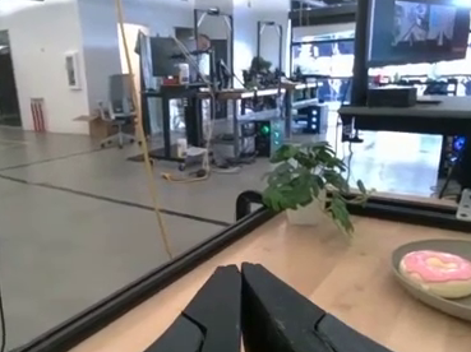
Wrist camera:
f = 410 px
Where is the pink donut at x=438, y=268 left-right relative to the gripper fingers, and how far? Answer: Looks like 0.260m to the right.
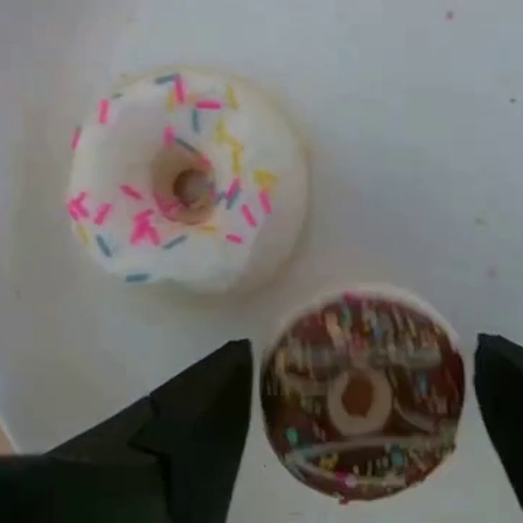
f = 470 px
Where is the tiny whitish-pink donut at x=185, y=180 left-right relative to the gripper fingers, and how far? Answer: Looks like 0.036m to the left.
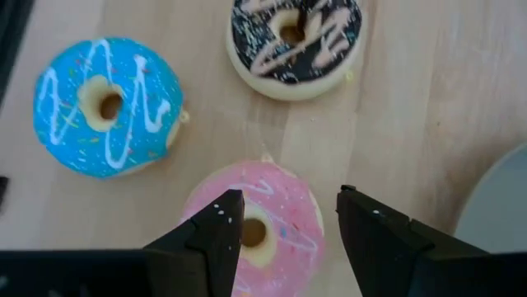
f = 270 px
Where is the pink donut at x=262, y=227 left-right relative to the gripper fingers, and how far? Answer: Looks like 0.012m to the left.
